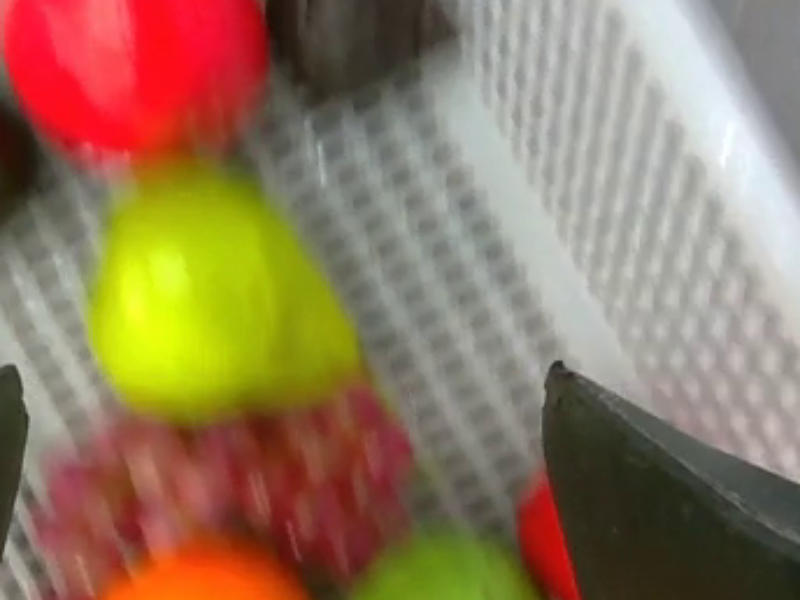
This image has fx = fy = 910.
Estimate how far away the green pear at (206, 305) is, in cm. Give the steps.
Actual size ≈ 7.9 cm
Endpoints: (140, 173), (259, 410)
Apparent size = sqrt((259 - 140)^2 + (410 - 173)^2) = 265 px
Depth = focal length * actual size / apparent size = 910 * 7.9 / 265 = 27.1 cm
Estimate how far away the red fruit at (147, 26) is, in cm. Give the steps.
Actual size ≈ 7.4 cm
Endpoints: (3, 53), (262, 5)
Apparent size = sqrt((262 - 3)^2 + (53 - 5)^2) = 263 px
Depth = focal length * actual size / apparent size = 910 * 7.4 / 263 = 25.6 cm
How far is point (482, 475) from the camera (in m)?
0.316
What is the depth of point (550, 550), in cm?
26.6
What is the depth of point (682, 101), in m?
0.215
